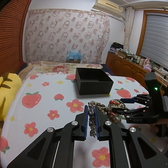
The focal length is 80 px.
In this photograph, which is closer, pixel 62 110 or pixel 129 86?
pixel 62 110

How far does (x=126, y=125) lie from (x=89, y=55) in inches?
84.57

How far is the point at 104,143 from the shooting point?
145 millimetres

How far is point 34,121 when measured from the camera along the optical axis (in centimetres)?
16.6

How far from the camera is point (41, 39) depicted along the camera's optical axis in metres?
1.576

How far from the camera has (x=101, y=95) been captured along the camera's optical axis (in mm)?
301

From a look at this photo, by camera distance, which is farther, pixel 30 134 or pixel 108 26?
pixel 108 26

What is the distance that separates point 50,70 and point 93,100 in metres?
1.033

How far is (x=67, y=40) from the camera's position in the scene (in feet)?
5.923

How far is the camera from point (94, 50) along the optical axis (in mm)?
2072

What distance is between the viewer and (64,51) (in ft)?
6.365

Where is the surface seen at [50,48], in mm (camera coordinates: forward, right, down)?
(1780, -878, -917)

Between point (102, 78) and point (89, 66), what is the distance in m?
1.057

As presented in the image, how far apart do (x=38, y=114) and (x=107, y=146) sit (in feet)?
0.652

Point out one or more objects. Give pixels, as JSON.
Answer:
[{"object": "yellow plush toy", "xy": [1, 95]}, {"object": "hair comb", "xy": [91, 121]}]

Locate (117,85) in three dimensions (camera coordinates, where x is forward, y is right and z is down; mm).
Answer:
(381, 168, 9)

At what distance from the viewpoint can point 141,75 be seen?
3.889 feet

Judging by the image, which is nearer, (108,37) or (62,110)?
(62,110)
